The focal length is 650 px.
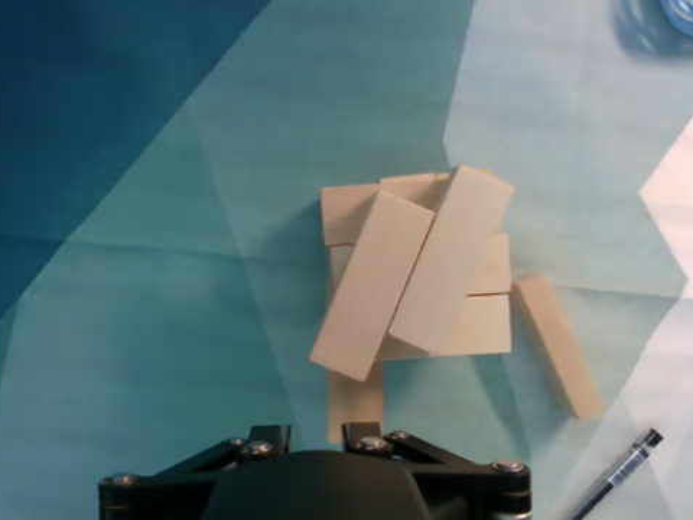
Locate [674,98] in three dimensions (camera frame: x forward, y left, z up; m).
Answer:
(0.358, -0.175, 0.086)

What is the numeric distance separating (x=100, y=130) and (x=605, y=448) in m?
0.321

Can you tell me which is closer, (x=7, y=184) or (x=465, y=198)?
(x=465, y=198)

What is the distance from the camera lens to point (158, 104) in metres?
0.343

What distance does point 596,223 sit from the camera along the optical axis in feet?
1.172

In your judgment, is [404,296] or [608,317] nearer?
[404,296]

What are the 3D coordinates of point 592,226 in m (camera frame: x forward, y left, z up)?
(0.357, -0.132, 0.018)

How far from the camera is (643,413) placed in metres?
0.362

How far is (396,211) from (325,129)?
4.05 inches

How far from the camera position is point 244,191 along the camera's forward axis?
13.63 inches

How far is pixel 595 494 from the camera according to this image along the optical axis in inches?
14.00

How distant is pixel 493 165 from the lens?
0.353m

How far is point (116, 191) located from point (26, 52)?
85 mm

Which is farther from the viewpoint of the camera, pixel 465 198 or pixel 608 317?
pixel 608 317

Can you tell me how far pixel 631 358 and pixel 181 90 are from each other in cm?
28.1

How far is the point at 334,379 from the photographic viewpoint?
0.295 meters

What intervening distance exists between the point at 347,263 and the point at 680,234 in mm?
198

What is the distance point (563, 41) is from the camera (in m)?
0.354

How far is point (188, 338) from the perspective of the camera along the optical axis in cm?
34.7

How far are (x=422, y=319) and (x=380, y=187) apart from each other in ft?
0.199

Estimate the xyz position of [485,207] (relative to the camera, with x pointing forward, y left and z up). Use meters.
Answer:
(0.265, -0.056, 0.021)
